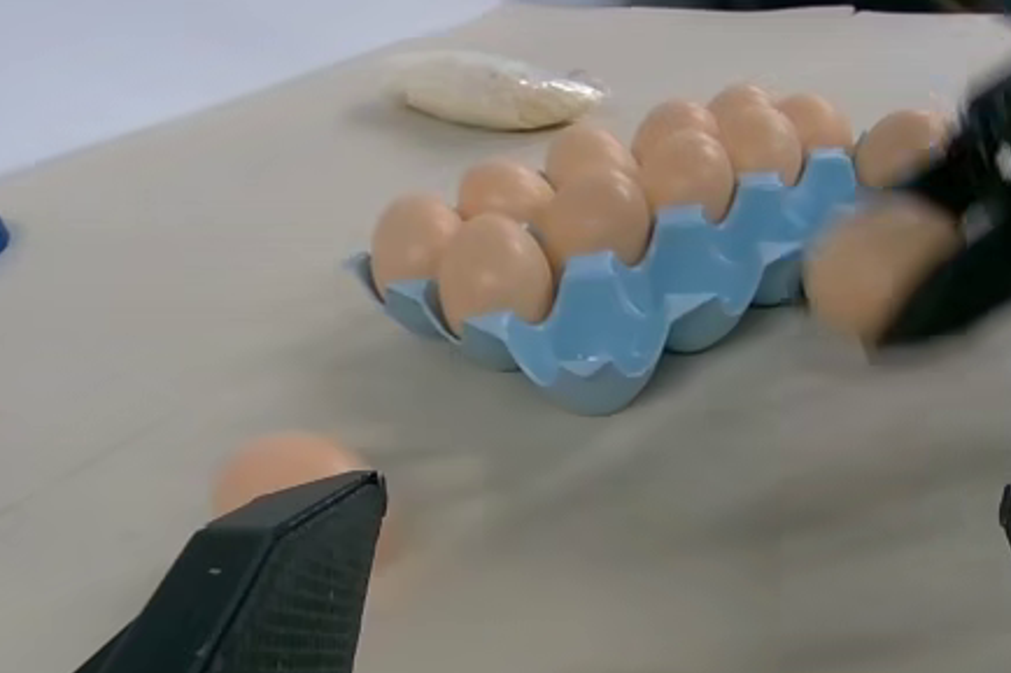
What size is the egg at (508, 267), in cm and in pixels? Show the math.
Actual size: about 3.7 cm
Edges: (438, 278), (546, 262)
Size in the image = sqrt((546 - 438)^2 + (278 - 262)^2) = 109 px
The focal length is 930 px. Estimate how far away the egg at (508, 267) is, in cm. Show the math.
Distance from the camera = focal length * actual size / size in the image = 930 * 3.7 / 109 = 31.6 cm
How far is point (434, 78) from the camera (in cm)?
61.6
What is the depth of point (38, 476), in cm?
29.6
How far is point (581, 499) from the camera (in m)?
0.26
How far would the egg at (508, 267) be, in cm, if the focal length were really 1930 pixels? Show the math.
Distance from the camera = focal length * actual size / size in the image = 1930 * 3.7 / 109 = 65.5 cm
